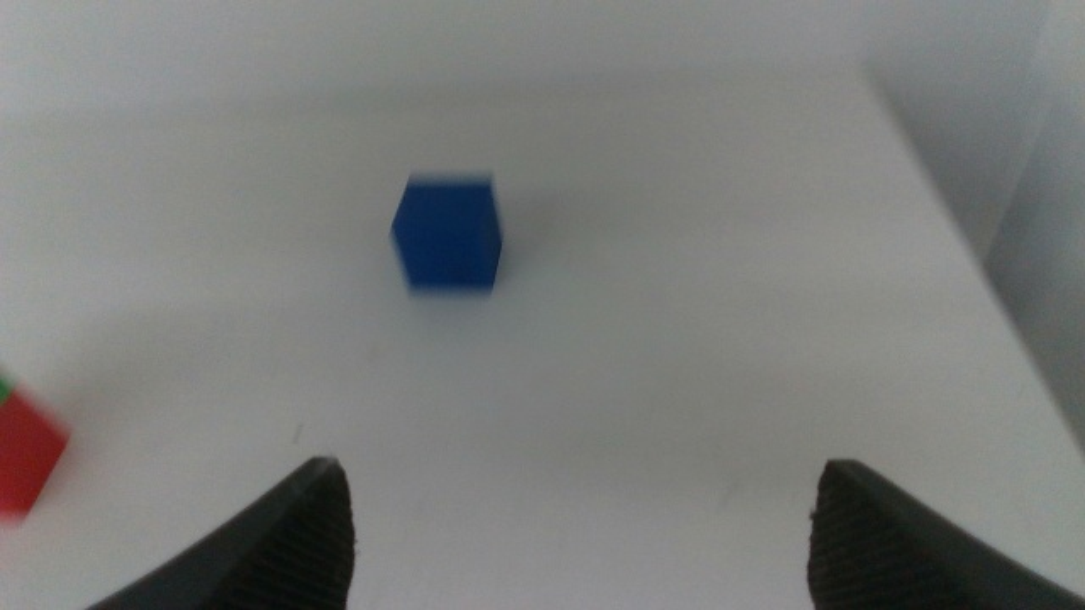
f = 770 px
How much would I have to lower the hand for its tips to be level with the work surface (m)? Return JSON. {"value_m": 0.212}
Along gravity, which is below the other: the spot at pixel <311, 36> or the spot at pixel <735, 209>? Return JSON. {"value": "spot at pixel <735, 209>"}
